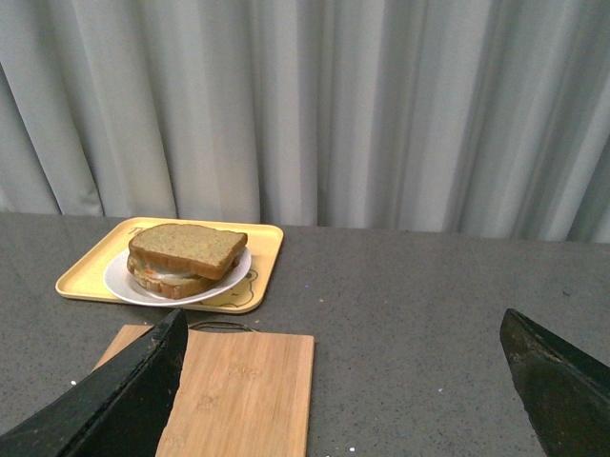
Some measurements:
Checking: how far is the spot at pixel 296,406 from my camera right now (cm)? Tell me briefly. I'd estimate 36.6 cm.
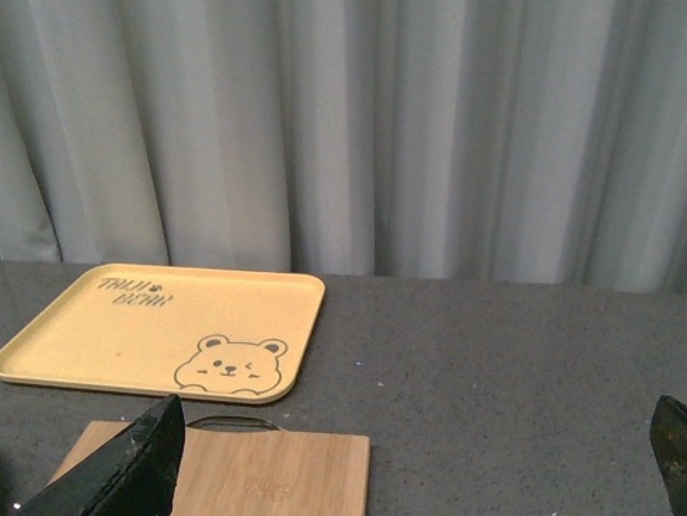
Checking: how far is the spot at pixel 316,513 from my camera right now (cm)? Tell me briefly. I'd estimate 38.1 cm.
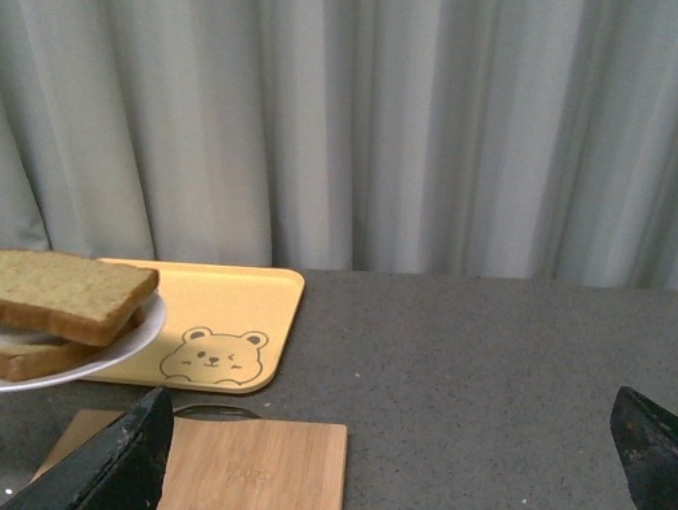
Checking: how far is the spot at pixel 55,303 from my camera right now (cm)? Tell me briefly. I'd estimate 38.5 cm.
